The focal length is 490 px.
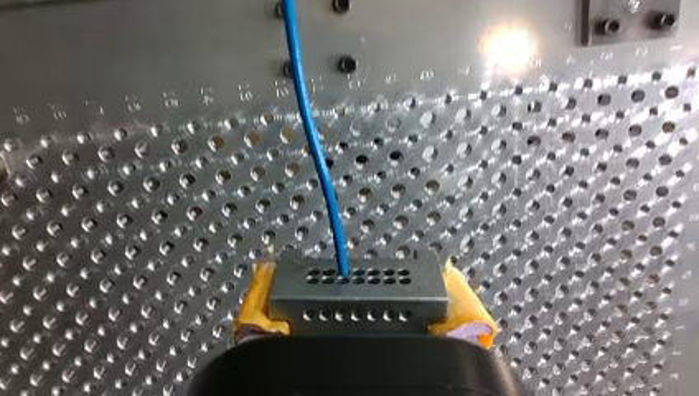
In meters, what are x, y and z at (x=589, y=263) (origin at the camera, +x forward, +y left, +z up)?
(0.317, -0.151, -0.033)

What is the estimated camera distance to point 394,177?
290mm

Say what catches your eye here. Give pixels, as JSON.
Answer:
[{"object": "grey connector", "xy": [358, 289]}, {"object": "blue cable", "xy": [319, 155]}]

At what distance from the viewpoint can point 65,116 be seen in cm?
26.8

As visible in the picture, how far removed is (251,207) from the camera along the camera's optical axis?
0.291 m

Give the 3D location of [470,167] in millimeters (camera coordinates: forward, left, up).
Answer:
(291, -70, 26)

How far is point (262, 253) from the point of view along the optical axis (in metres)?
0.301

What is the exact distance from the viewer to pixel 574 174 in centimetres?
29.6

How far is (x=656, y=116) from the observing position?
28.8 cm

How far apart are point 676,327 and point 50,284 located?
40.3 cm

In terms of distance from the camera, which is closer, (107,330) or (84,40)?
(84,40)

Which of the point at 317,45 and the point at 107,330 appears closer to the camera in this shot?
the point at 317,45

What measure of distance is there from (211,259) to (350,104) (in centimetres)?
12.4

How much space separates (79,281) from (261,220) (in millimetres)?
115

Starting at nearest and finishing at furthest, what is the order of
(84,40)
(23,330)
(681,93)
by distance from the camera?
1. (84,40)
2. (681,93)
3. (23,330)

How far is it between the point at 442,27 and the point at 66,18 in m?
0.194

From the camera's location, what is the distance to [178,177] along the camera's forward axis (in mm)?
283

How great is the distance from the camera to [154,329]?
12.28 inches
